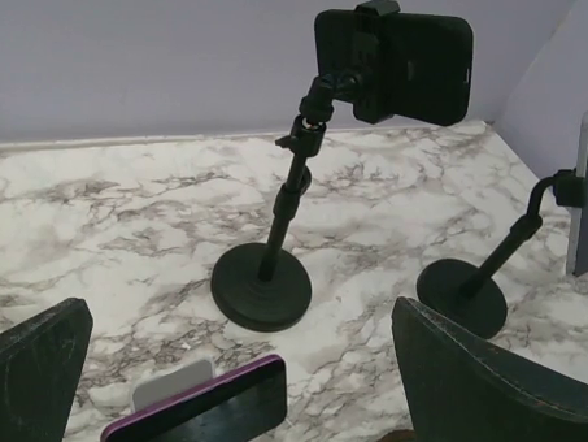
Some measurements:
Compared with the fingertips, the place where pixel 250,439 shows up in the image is lower.
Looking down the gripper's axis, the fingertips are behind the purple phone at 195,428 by 5.5 centimeters.
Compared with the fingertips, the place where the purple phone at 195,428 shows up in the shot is lower.
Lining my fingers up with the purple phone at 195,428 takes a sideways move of 4.3 centimeters to the left.
